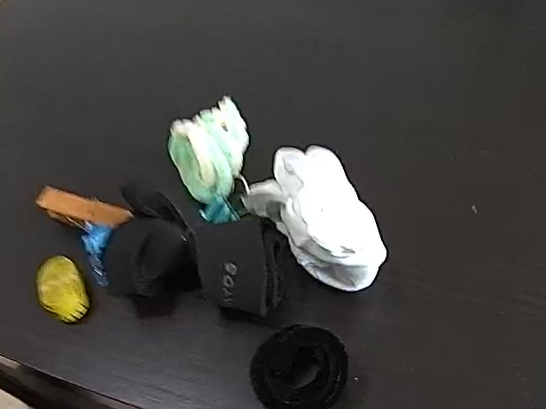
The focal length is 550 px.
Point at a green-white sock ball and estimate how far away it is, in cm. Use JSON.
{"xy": [209, 143], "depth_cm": 24.5}
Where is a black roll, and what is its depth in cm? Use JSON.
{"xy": [300, 374], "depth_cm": 20.6}
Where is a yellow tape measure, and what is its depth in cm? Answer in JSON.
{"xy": [63, 289], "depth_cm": 23.4}
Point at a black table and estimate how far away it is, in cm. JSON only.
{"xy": [513, 121], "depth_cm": 27.4}
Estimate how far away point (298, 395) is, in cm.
20.2
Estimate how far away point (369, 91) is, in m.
0.295
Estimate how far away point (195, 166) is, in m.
0.251
